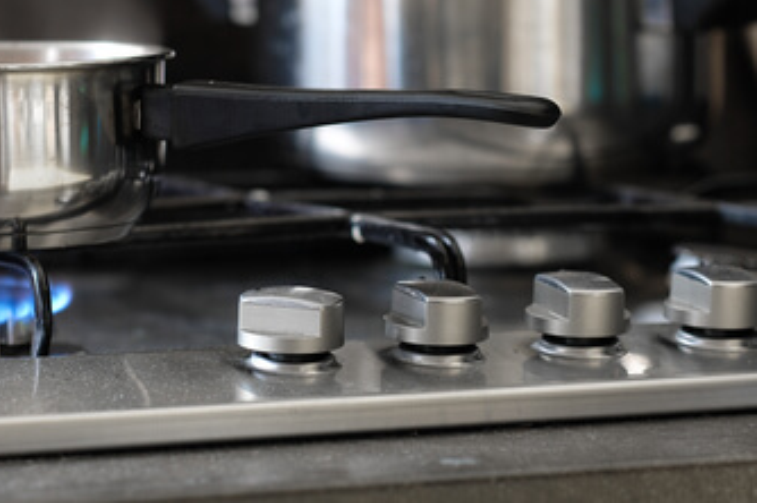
[INFO] the black saucepan handle at 313,109 overall length: 0.159 m
[INFO] the stove control knob at 576,307 width (real): 0.036 m
[INFO] depth at the stove control knob at 576,307: 1.017 m
[INFO] camera-to-black saucepan handle at 313,109 distance: 1.032 m
